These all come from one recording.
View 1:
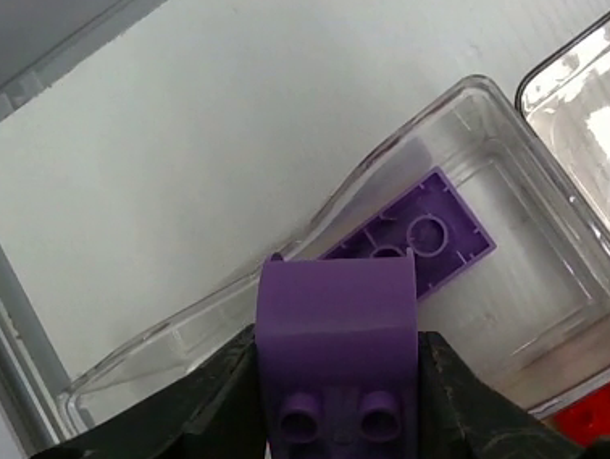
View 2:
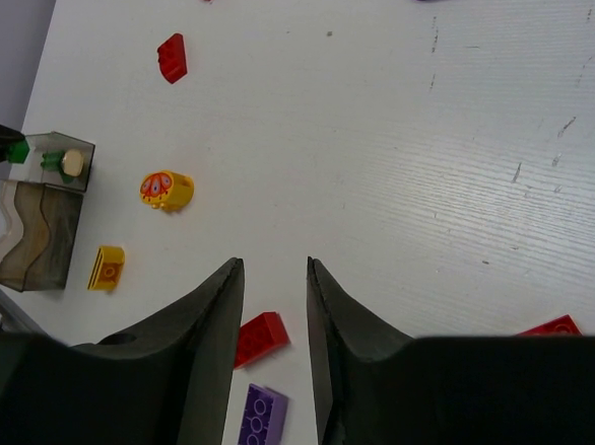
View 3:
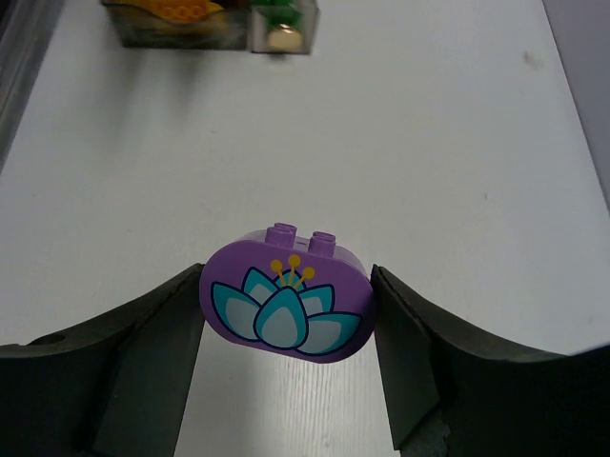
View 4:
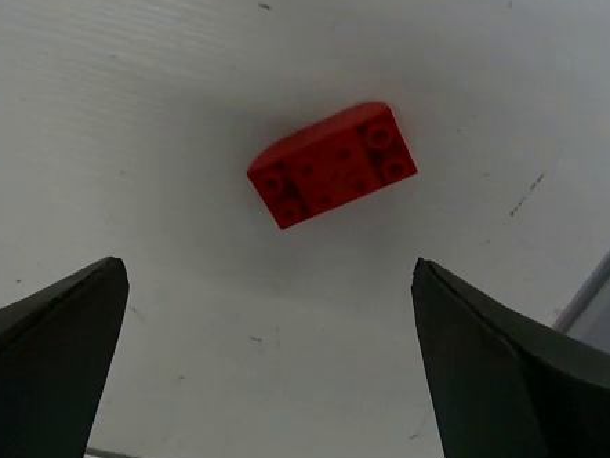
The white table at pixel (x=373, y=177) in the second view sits 35.3 cm from the camera.
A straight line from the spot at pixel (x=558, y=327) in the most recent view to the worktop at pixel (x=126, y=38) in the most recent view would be 26.0 cm long.
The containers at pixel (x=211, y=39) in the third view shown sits 45.7 cm from the camera.
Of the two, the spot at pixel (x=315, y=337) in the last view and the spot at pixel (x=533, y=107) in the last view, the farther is the spot at pixel (x=315, y=337) in the last view.
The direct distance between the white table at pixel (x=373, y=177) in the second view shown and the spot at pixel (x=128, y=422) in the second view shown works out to 31.9 cm.
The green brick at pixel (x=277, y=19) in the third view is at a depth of 44.4 cm.
